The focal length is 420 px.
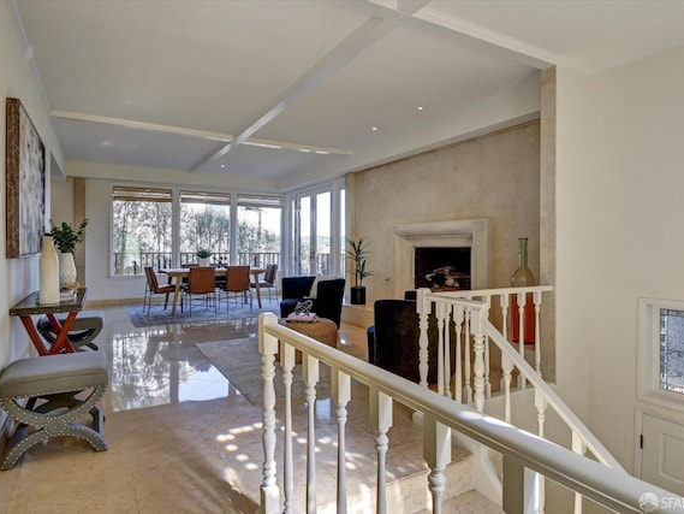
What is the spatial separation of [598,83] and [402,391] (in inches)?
146

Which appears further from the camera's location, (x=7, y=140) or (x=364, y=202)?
(x=364, y=202)

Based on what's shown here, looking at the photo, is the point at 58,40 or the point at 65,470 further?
the point at 58,40

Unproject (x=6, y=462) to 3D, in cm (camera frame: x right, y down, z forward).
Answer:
(-176, 108, 216)

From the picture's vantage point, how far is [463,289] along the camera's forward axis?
5.33 metres

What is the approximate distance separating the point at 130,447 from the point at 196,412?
1.84ft

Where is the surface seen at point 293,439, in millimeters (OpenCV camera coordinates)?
(-300, 1138, 2593)

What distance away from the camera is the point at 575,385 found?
3516 mm

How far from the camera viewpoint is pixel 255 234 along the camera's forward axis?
9773mm

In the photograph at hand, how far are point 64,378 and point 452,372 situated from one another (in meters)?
3.12

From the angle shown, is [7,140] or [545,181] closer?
[7,140]

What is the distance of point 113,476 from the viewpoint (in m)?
2.13

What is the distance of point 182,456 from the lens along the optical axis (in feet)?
7.67

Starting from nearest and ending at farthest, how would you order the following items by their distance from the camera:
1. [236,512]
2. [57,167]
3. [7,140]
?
[236,512] → [7,140] → [57,167]

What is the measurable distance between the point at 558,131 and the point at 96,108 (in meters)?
4.66

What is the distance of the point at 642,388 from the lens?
3249 millimetres

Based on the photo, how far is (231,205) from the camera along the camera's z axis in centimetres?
940

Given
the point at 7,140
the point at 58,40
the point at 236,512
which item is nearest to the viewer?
the point at 236,512

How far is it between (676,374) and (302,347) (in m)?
3.23

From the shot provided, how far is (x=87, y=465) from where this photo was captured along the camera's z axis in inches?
87.8

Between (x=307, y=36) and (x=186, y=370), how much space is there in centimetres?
309

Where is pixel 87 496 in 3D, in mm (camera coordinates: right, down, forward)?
(-1204, 1129, 1950)

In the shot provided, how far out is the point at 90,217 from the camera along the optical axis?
7977 millimetres
